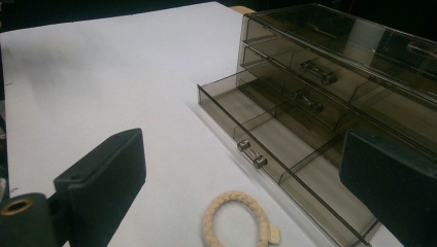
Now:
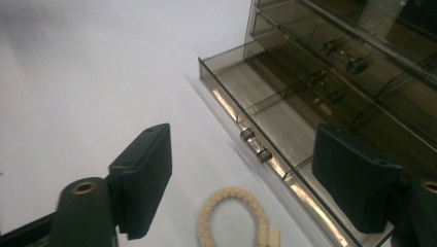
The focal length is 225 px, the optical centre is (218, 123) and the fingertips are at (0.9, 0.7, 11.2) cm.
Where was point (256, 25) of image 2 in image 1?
[245, 57]
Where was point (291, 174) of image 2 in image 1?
[285, 174]
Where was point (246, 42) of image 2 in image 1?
[238, 72]
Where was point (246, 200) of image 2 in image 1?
[246, 201]
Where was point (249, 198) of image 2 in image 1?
[249, 199]
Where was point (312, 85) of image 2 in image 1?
[296, 100]
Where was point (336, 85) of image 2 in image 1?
[317, 98]
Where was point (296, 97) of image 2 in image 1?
[285, 114]
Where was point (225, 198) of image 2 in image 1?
[226, 201]
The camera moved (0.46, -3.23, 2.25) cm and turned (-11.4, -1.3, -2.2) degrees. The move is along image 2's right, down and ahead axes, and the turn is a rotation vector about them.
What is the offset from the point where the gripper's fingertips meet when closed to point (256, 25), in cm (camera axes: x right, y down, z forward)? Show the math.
In image 1: (245, 57)
Lens distortion: small
Without the rotation = (245, 57) rotated by (11.4, 1.3, 2.2) degrees = (256, 6)
Shift in y = 6 - 25 = -19 px
Pixels from centre = 6 - 123 = -117 px
Depth = (focal length * move down - pixels from centre * move ahead) / shift = (225 * (-3.23) - (-117) * 2.25) / (-19) = (-726.75 - (-263.25)) / (-19) = -463.5 / (-19) = 24.4 cm
Right of the camera = (x - centre x) * depth / focal length = (256 - 218) * 24.4 / 225 = 4.1 cm
Down from the camera = (y - centre y) * depth / focal length = (25 - 123) * 24.4 / 225 = -10.6 cm
Offset = (right, down, depth) - fingertips = (4.1, -10.6, 24.4) - (0.9, 0.7, 11.2) = (3.2, -11.3, 13.2) cm
Would the fingertips close on that exact spot? no
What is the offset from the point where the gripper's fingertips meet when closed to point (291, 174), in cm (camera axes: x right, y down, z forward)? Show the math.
In image 1: (285, 174)
Lens distortion: small
Without the rotation = (285, 174) rotated by (11.4, 1.3, 2.2) degrees = (288, 131)
Shift in y = 131 - 174 = -43 px
Pixels from centre = 131 - 123 = 8 px
Depth = (focal length * move down - pixels from centre * move ahead) / shift = (225 * (-3.23) - 8 * 2.25) / (-43) = (-726.75 - 18) / (-43) = -744.75 / (-43) = 17.3 cm
Right of the camera = (x - centre x) * depth / focal length = (291 - 218) * 17.3 / 225 = 5.6 cm
Down from the camera = (y - centre y) * depth / focal length = (174 - 123) * 17.3 / 225 = 3.9 cm
Offset = (right, down, depth) - fingertips = (5.6, 3.9, 17.3) - (0.9, 0.7, 11.2) = (4.7, 3.2, 6.1) cm
Would the fingertips close on that exact spot? no
